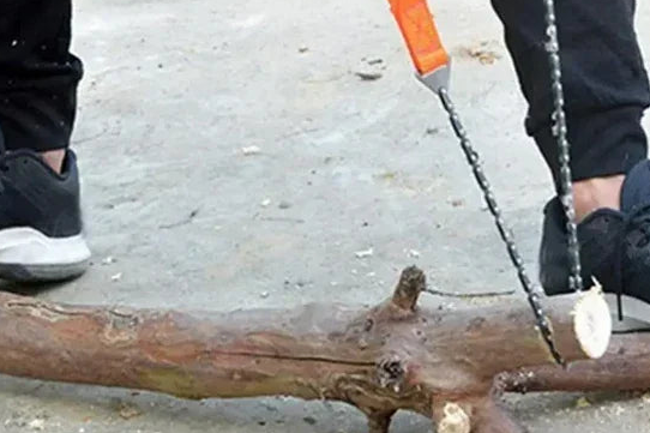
Prompt: Say the depth of the pant cuff seen at (596, 143).
a) 1.07 meters
b) 2.28 meters
Response: b

